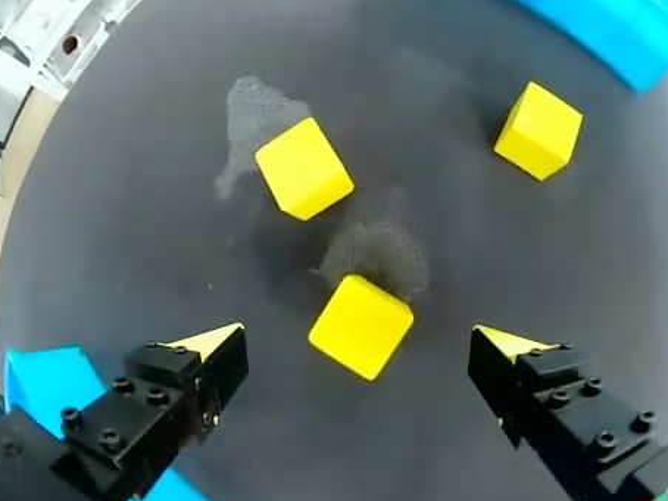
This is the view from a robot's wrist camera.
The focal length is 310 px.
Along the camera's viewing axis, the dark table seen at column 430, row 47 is 16.0 centimetres out.
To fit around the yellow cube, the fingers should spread 3.1 centimetres.
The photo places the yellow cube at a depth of 10.8 centimetres.
